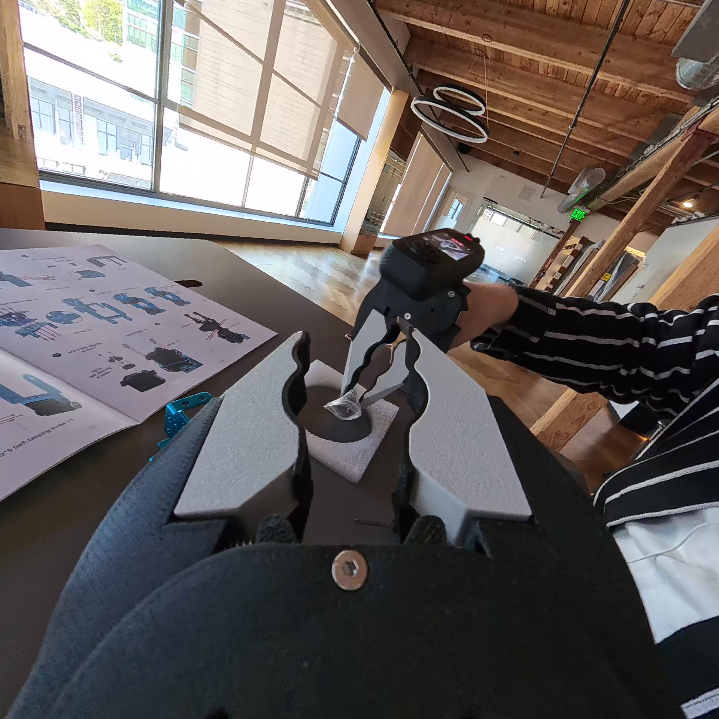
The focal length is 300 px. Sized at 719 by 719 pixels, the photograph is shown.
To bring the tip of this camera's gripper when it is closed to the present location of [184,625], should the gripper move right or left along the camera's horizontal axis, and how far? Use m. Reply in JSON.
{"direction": "left", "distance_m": 0.025}

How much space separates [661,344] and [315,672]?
1.474 feet

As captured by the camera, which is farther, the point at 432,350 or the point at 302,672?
the point at 432,350

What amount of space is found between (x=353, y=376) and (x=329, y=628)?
0.869 ft

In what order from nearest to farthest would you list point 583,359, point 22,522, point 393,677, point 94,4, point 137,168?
1. point 393,677
2. point 22,522
3. point 583,359
4. point 94,4
5. point 137,168

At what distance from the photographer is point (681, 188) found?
4.705m

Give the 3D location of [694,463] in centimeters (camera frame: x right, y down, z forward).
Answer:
(26.0, 8.0, 23.4)

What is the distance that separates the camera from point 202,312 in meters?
0.382

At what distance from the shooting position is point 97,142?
2.674 m

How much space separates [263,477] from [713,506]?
0.309 metres

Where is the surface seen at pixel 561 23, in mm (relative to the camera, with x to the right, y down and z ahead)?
(2111, -3519, 3158)

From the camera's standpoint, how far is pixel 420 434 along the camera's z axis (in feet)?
0.261

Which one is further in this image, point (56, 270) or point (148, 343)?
point (56, 270)

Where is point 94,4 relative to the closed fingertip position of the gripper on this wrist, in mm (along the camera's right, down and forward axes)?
(-1975, -2631, 2094)

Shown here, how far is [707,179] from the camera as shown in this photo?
4174mm

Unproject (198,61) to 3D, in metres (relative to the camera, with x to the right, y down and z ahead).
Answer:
(-1.572, -2.907, 2.947)

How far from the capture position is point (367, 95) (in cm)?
479.4

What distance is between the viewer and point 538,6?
3147 millimetres

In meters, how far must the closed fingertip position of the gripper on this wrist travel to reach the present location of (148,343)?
0.253

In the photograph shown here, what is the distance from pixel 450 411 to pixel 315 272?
4.415 metres

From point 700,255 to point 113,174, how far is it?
178.56 inches

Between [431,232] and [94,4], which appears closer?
[431,232]

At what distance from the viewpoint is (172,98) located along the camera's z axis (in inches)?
115.67

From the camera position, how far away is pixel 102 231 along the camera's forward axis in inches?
106.68

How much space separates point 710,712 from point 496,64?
6342mm

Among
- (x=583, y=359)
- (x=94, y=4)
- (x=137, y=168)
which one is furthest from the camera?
(x=137, y=168)

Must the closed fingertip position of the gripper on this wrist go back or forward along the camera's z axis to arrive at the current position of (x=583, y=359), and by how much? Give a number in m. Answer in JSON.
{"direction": "forward", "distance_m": 0.186}
